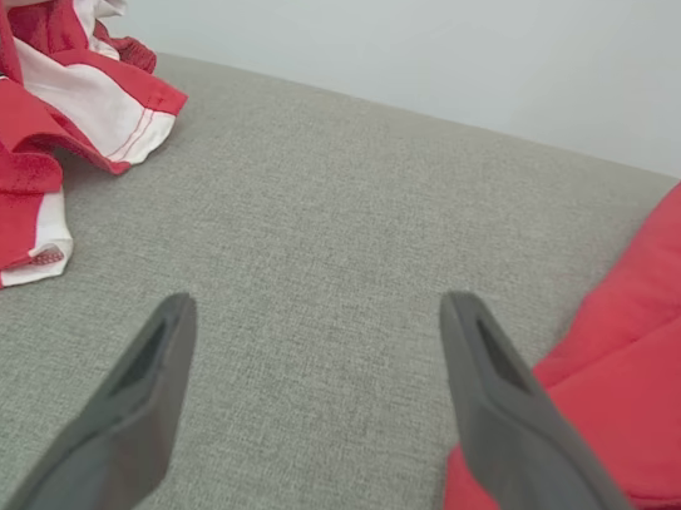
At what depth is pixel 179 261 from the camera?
26.5cm

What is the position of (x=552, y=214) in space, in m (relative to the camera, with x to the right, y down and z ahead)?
(0.122, -0.023, 0.355)

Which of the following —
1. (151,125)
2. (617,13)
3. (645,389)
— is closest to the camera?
(645,389)

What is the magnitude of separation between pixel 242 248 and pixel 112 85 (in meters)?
0.13

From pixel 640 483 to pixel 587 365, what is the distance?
2.31 inches

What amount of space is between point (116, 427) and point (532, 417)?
5.4cm

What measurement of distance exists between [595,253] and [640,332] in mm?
92

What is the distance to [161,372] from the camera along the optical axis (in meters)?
0.09

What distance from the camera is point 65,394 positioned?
0.669ft

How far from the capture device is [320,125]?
415 millimetres

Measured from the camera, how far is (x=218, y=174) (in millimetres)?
330

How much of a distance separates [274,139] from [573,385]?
0.783 ft

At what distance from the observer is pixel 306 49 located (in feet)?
2.16

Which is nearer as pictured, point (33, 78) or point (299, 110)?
point (33, 78)

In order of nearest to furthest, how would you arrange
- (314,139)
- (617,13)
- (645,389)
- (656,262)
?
(645,389) < (656,262) < (314,139) < (617,13)

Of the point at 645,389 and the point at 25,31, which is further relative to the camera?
the point at 25,31

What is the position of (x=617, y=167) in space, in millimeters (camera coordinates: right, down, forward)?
(200, -63, 449)

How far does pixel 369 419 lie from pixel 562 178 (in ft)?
0.84

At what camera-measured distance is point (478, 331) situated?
0.312ft

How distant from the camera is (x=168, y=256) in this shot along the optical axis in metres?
0.27

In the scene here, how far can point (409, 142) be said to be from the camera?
1.362ft

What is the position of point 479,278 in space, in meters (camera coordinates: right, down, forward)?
(0.066, 0.012, 0.288)

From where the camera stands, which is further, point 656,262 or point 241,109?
point 241,109
